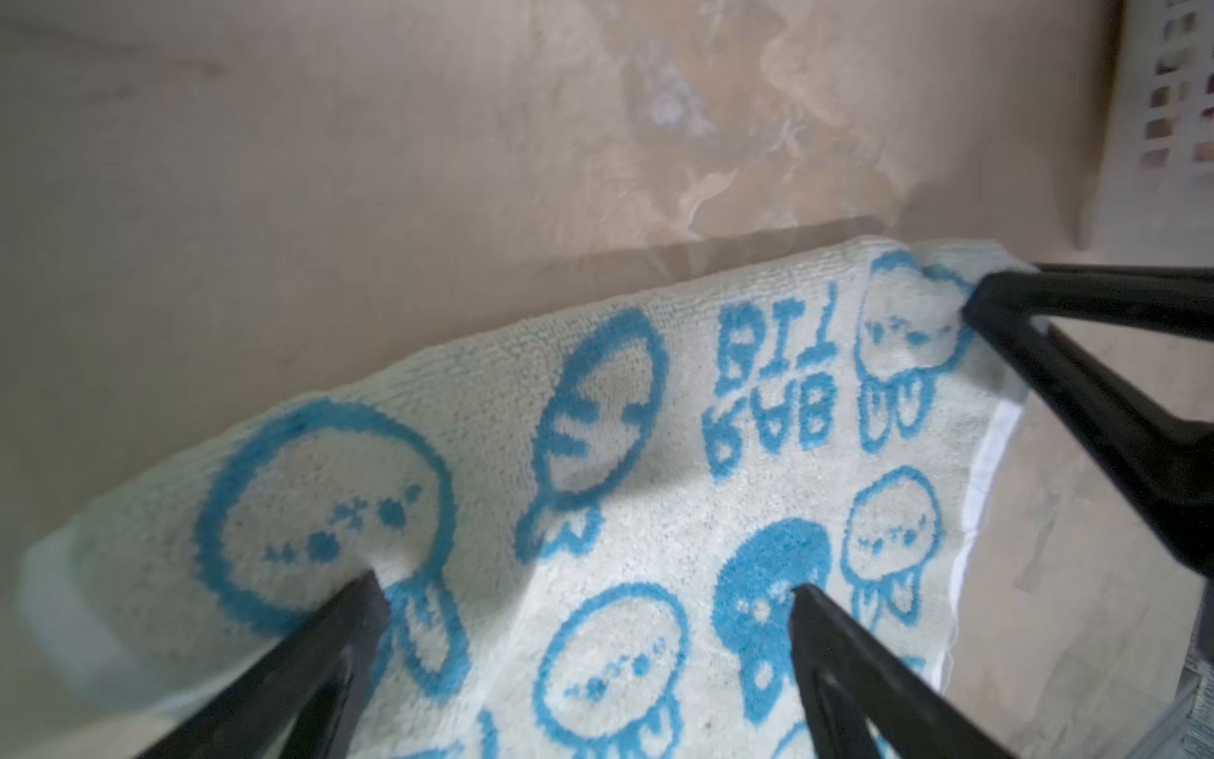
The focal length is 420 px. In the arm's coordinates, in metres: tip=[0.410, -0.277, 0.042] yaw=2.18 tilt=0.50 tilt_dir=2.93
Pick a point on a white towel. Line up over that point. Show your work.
White towel: pixel (588, 483)
Spot straight below the gripper: (554, 566)
Error right in the image ≈ 0.010 m
Error up in the image ≈ 0.020 m
Image right, in the arm's axes = (cos(yaw), sin(yaw)) = (cos(2.18), sin(2.18)) = (-0.572, 0.820)
Image up, in the arm's axes = (-sin(yaw), cos(yaw)) = (-0.820, -0.572)
Move = error right × image right + error up × image up = 0.010 × (-0.572, 0.820) + 0.020 × (-0.820, -0.572) = (-0.022, -0.003) m
Goal = tip + move = (0.410, -0.277) + (-0.022, -0.003) = (0.388, -0.280) m
Distance to move = √((-0.022)² + (-0.003)²) = 0.022 m
Lined up before moving (within 0.02 m)? 0.022 ≥ 0.02, so no
